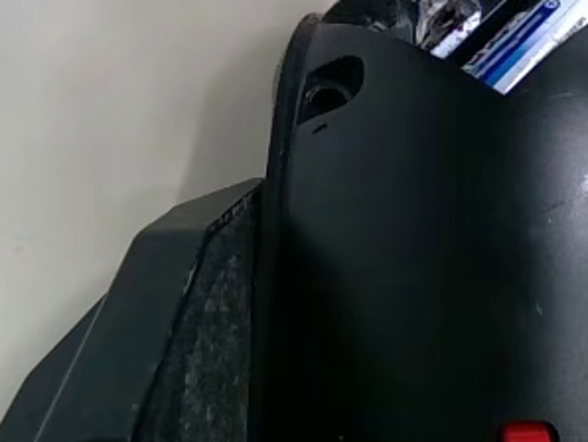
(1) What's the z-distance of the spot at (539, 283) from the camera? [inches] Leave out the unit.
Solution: 3.1
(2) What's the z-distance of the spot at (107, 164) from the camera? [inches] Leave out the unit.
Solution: 4.9
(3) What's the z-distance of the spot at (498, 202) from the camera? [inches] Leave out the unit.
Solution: 3.3
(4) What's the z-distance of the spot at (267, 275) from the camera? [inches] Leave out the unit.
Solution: 3.6
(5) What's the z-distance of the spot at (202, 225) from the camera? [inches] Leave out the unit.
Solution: 3.1
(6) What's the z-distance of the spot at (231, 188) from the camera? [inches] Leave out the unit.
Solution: 3.8
